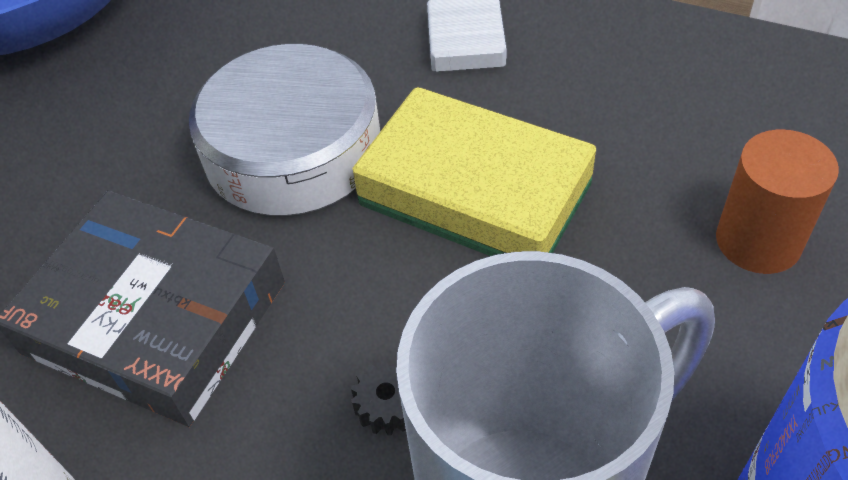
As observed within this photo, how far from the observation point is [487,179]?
369mm

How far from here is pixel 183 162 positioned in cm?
42.2

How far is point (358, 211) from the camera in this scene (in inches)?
15.60

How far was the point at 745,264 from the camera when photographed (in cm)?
36.2

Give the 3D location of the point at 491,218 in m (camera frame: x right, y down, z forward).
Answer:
(0.028, -0.009, 0.357)

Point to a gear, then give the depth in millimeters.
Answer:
[373,402], 325 millimeters

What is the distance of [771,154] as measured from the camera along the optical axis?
0.338 metres

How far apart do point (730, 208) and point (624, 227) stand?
4.7 cm

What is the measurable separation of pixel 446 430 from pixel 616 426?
0.057 m

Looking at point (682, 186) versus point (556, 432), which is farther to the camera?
point (682, 186)

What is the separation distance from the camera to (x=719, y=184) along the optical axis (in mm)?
393

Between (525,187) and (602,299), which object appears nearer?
(602,299)

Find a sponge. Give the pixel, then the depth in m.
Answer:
(474,175), 0.371 m

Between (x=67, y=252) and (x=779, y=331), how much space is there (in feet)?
0.946

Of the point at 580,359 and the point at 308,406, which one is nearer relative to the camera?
the point at 580,359

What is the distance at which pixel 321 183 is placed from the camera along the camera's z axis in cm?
38.1

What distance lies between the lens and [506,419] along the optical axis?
1.031ft

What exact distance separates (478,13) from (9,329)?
0.886ft

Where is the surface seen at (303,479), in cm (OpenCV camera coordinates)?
(-4.4, 8.8, 31.9)
